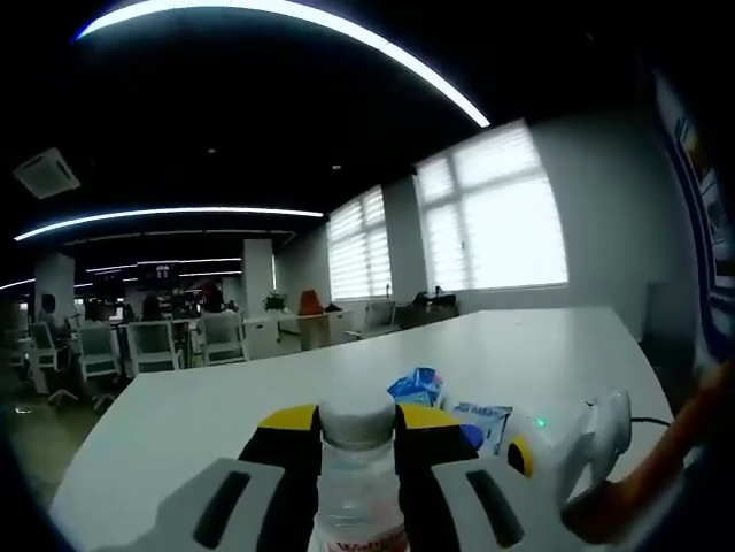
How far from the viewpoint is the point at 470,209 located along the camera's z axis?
8.111 feet

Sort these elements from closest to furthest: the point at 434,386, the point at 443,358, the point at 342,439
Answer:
the point at 342,439 → the point at 434,386 → the point at 443,358

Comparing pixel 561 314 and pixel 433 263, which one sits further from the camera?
pixel 433 263

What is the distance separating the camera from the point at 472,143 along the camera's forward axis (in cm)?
229.0

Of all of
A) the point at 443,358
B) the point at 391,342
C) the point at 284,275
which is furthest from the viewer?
the point at 284,275

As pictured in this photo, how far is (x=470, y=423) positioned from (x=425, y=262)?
9.283 ft

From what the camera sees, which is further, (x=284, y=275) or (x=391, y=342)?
(x=284, y=275)

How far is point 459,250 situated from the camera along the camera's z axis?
264.0 centimetres

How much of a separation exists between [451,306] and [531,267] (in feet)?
3.09

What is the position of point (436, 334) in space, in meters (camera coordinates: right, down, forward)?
(0.343, 0.211, 1.099)

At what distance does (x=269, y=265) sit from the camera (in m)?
4.94

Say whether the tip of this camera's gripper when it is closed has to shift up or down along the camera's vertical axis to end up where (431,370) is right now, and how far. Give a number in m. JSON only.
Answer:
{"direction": "down", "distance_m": 0.111}

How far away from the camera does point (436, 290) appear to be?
8.671 feet

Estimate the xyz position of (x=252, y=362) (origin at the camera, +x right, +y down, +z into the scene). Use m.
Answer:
(-0.407, 0.266, 0.786)

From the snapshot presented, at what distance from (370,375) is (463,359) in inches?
11.32

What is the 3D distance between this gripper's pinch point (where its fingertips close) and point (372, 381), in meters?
0.49

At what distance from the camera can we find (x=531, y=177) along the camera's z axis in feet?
5.97

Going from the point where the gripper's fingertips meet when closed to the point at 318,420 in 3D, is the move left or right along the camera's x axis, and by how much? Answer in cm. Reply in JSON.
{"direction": "left", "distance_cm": 1.9}

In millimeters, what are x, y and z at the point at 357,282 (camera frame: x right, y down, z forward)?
(-114, -122, 4226)

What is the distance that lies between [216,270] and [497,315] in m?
5.20

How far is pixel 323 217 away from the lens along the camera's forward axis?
5005mm

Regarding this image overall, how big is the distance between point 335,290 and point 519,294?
345.0cm

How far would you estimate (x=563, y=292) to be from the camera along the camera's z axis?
5.487 ft

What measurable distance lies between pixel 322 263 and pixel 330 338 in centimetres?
218.9

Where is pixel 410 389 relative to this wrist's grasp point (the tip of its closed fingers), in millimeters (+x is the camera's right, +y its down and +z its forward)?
(80, 117, 255)

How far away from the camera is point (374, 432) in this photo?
0.10m
